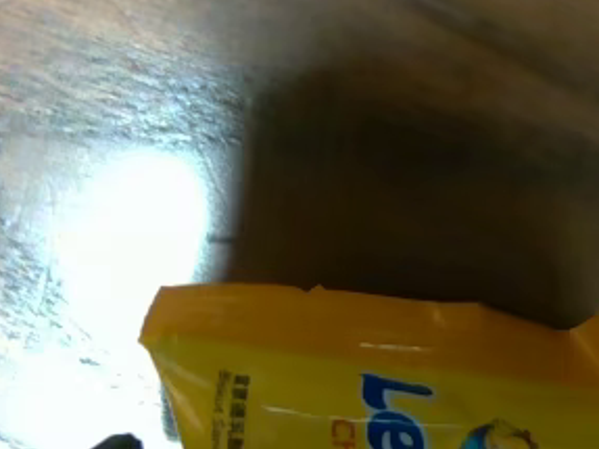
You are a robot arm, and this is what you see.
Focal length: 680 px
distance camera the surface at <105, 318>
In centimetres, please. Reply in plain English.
The range from the camera to the surface at <105, 318> is 10.2 centimetres.
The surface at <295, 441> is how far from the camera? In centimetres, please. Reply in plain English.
Seen from the camera, the surface at <295, 441> lies at a depth of 7.3 centimetres.
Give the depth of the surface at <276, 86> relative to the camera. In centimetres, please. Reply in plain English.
Looking through the camera, the surface at <276, 86> is about 8.7 centimetres away.
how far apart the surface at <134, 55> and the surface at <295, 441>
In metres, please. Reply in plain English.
The surface at <134, 55> and the surface at <295, 441> sit about 0.052 metres from each other.
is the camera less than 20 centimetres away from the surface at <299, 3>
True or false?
true
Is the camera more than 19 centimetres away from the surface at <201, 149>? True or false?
false
